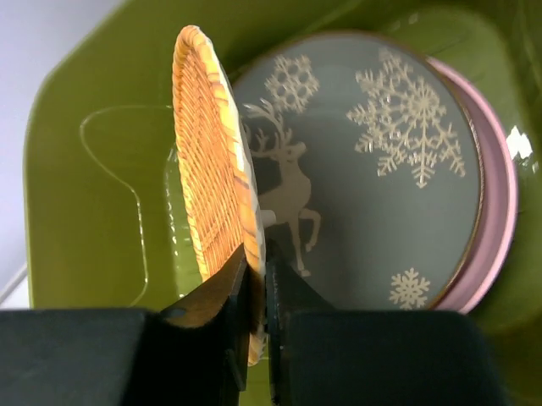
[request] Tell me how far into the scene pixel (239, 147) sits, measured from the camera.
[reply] It's 0.113 m away.
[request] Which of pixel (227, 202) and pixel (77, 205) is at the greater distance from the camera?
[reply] Pixel (77, 205) is the more distant one.
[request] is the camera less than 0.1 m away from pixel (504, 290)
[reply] no
